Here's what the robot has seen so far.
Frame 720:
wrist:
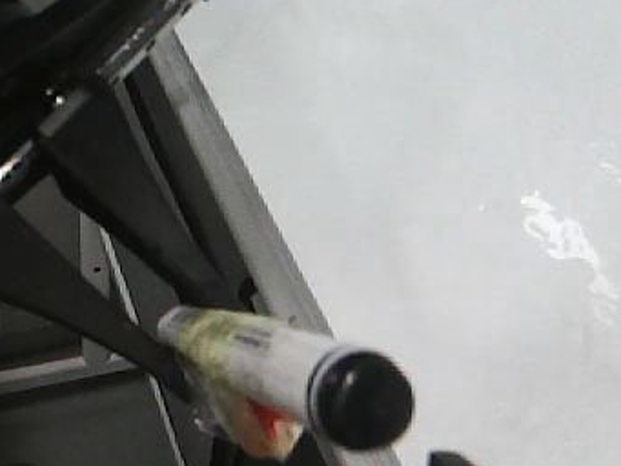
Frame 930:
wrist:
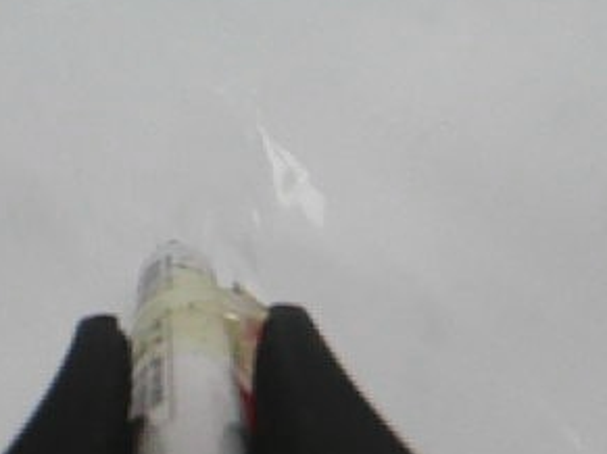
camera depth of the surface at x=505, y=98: 23.5 cm
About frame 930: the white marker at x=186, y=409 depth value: 10.3 cm
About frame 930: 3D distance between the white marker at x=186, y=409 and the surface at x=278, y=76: 17.0 cm
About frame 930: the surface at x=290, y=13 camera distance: 26.6 cm
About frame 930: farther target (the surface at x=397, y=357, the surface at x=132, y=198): The surface at x=132, y=198
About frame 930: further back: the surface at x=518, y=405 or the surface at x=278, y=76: The surface at x=278, y=76
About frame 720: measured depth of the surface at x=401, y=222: 34.2 cm
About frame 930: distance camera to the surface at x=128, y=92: 28.3 cm
